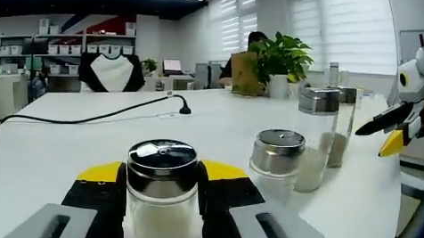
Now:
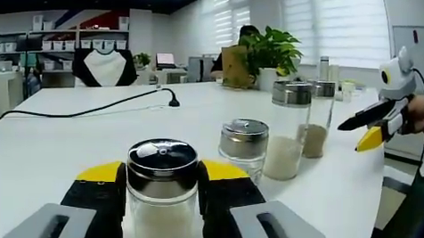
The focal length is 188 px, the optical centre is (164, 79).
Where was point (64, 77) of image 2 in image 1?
[70, 82]
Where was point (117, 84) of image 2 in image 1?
[124, 89]
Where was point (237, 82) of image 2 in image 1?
[246, 89]
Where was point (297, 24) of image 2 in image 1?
[304, 31]
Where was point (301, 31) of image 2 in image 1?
[309, 38]
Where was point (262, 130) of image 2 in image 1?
[299, 142]
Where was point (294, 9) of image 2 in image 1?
[301, 15]
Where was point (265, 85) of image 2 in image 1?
[275, 92]
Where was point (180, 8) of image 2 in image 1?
[187, 14]
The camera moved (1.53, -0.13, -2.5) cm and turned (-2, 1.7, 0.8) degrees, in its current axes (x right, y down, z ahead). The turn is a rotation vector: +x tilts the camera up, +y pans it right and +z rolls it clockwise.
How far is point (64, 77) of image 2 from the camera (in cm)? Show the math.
Same point in image 1: (70, 82)
Lens distortion: too large to triangulate
Estimated depth ~ 443.0 cm
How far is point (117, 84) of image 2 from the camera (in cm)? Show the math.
Same point in image 1: (124, 89)
Lens distortion: small
With the camera's turn undone = (124, 89) rotated by (2, -1.7, -0.8) degrees = (118, 83)
Disparity in x = 118 - 117 = 1 px, too small to triangulate
Estimated depth ~ 127.4 cm
